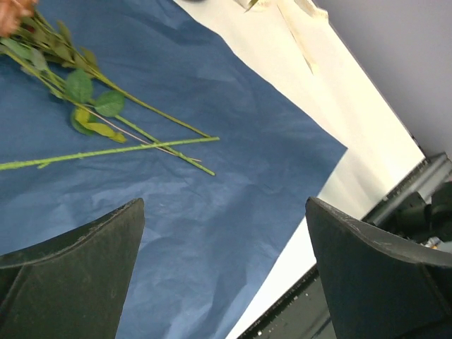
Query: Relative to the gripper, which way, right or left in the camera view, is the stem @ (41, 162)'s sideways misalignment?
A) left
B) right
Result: A
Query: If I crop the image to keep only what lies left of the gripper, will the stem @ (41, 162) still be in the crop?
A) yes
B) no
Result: A
